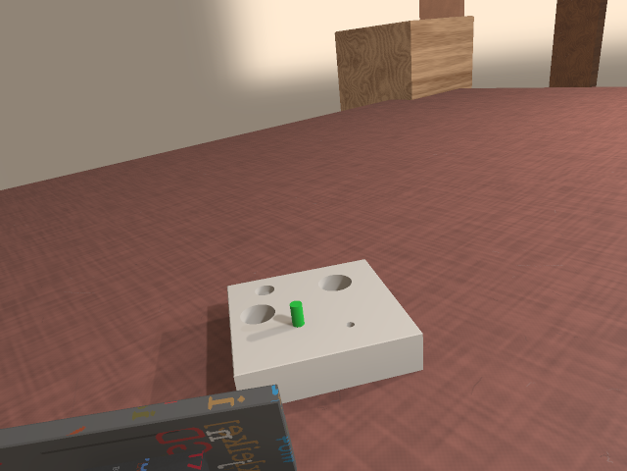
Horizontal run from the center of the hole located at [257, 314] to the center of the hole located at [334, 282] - 56 millimeters
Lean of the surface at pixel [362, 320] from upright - 90°
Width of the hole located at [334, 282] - 22 millimeters
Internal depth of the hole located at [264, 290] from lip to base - 5 millimeters
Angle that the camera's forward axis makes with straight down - 67°
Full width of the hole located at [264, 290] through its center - 13 millimeters
